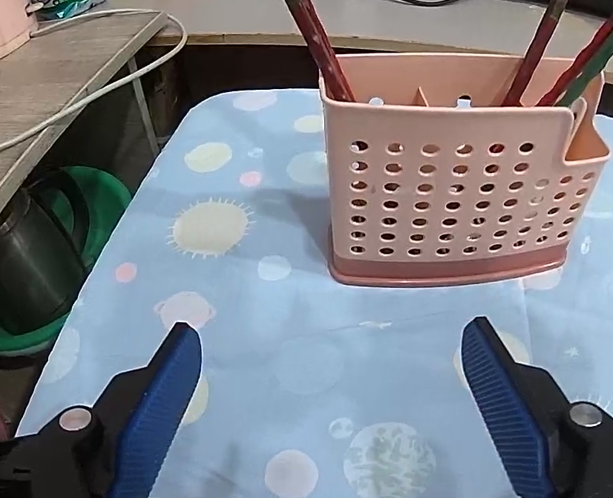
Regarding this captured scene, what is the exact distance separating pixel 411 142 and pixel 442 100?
71 mm

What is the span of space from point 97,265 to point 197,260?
9.0 centimetres

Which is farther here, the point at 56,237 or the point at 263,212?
the point at 56,237

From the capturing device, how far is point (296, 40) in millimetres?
521

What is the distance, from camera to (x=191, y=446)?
0.254 metres

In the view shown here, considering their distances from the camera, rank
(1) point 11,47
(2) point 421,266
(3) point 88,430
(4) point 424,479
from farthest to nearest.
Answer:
(1) point 11,47 → (2) point 421,266 → (4) point 424,479 → (3) point 88,430

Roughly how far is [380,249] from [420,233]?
0.098ft

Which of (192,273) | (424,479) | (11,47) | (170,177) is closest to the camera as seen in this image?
(424,479)

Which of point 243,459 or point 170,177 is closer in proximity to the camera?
point 243,459

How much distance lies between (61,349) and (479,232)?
30.5cm

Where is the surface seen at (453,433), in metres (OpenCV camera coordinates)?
(0.086, 0.113, 0.249)

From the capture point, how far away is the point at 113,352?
296mm

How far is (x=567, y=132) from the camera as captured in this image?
0.220 metres

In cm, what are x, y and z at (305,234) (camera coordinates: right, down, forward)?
(-0.1, -1.1, 35.8)

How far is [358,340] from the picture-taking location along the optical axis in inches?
11.67

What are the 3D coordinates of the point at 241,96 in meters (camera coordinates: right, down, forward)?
(-0.076, -0.175, 0.502)

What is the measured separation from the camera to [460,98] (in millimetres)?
278

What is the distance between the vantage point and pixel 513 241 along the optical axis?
11.45 inches

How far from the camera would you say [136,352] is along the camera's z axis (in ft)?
0.974

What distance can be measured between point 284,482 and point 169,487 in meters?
0.068

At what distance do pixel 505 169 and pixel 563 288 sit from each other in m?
0.126

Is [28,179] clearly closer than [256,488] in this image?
No

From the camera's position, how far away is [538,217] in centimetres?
27.5
